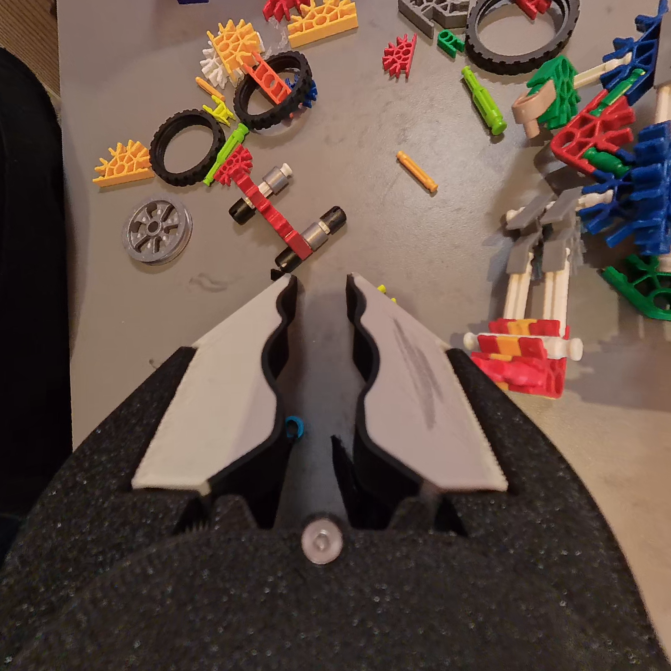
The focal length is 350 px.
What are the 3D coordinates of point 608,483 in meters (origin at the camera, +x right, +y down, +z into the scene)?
(0.090, 0.049, 0.122)

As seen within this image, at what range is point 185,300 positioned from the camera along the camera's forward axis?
17.3 centimetres

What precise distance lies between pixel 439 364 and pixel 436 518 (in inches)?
1.45

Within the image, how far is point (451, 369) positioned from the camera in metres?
0.09

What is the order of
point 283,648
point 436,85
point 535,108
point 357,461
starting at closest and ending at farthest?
point 283,648
point 357,461
point 535,108
point 436,85

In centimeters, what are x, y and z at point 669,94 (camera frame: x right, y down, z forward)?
(10.5, -7.6, 11.0)

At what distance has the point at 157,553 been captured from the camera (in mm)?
51

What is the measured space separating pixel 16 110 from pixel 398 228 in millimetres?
225

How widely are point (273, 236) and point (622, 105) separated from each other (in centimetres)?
14.1

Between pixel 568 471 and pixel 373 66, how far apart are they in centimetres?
19.5

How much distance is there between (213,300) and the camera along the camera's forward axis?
6.67 inches

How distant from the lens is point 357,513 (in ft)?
0.45

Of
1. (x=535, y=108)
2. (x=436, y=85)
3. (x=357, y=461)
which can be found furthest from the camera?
(x=436, y=85)

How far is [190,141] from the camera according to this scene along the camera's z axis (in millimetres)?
191

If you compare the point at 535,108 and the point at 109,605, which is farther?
the point at 535,108

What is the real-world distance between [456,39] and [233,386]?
189 mm

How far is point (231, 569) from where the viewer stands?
0.163 ft

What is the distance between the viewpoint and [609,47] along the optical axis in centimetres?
14.7

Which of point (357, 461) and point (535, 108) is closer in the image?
point (357, 461)

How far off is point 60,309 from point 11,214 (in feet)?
0.17

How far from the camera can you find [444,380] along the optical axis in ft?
0.28

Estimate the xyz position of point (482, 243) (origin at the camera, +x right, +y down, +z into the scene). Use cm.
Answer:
(6.1, -3.9, 14.5)
